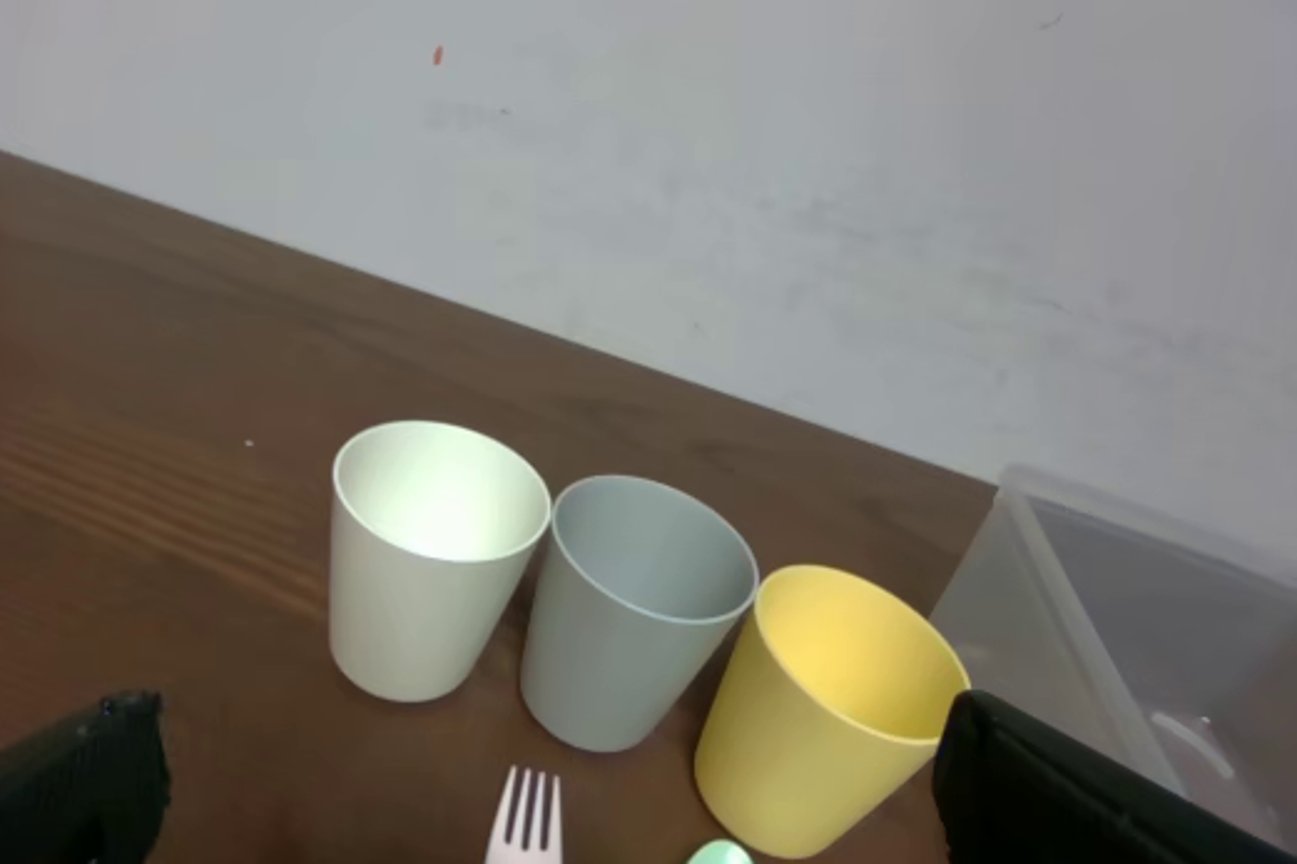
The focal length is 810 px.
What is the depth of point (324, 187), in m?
0.61
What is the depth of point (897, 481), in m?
0.58
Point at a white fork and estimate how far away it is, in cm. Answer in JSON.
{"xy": [524, 842], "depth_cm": 26.7}
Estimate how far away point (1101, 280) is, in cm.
53.5
